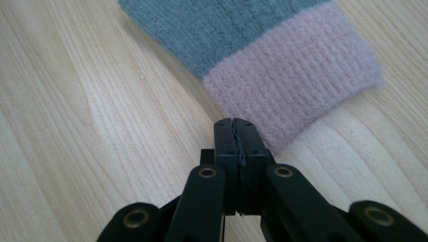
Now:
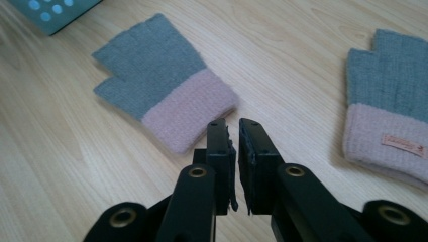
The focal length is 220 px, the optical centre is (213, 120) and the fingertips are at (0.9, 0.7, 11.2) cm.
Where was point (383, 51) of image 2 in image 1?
out of view
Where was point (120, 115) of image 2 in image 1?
[160, 57]
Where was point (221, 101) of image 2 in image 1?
[357, 73]
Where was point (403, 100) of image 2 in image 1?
out of view
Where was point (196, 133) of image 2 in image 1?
[302, 125]
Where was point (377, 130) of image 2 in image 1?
out of view
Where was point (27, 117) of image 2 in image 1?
[2, 31]
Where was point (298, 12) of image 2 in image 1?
out of view
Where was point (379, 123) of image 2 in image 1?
out of view
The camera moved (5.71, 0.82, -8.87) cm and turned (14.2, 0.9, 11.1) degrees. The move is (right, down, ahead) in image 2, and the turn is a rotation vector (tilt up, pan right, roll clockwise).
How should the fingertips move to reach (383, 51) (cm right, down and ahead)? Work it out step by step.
Same point in image 1: out of view, so can't triangulate
Depth ≈ 21.7 cm
Right of the camera ≈ 16.9 cm
Down from the camera ≈ -6.9 cm
From the fingertips = (right, down, depth) − fingertips = (16.9, -6.9, 21.7) − (0.9, 0.7, 11.2) = (16.0, -7.6, 10.5) cm
If I closed now, would that point be between the fingertips? no
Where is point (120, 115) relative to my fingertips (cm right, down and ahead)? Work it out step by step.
Same point in image 1: (160, 57)
Lens distortion: small
With the camera's turn undone = (160, 57) rotated by (-14.2, -0.9, -11.1) degrees = (152, 124)
Disparity in x = 152 − 120 = 32 px
Pixels from centre = 152 − 213 = -61 px
Depth = (focal length × move right − pixels from centre × move ahead) ÷ disparity = (220 × 5.71 − (-61) × (-8.87)) ÷ 32 = (1256.2 − 541.07) ÷ 32 = 715.13 ÷ 32 = 22.3 cm
Right of the camera = (x − centre x) × depth ÷ focal length = (120 − 213) × 22.3 ÷ 220 = -9.4 cm
Down from the camera = (y − centre y) × depth ÷ focal length = (115 − 120) × 22.3 ÷ 220 = -0.5 cm
From the fingertips = (right, down, depth) − fingertips = (-9.4, -0.5, 22.3) − (0.9, 0.7, 11.2) = (-10.3, -1.2, 11.1) cm
If I closed now, would that point be between the fingertips? no
